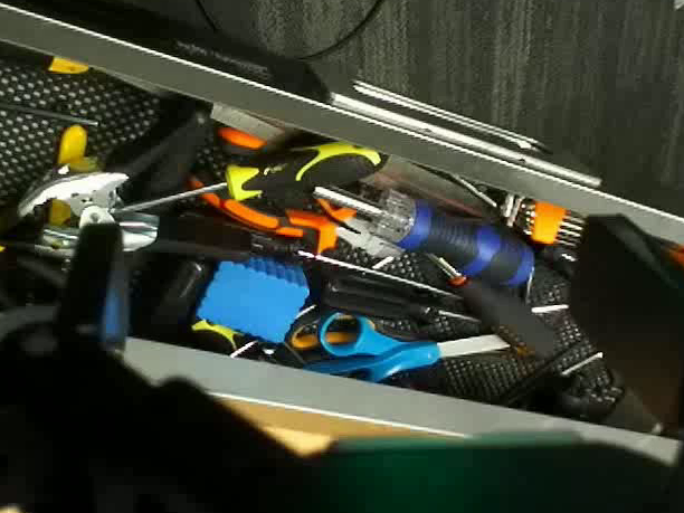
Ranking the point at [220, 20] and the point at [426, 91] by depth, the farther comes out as the point at [426, 91].
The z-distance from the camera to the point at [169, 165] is 473 millimetres.
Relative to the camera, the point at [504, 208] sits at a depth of 576 millimetres.
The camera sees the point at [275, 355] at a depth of 564 millimetres.
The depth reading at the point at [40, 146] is 453 millimetres.
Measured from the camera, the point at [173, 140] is 463 millimetres away.
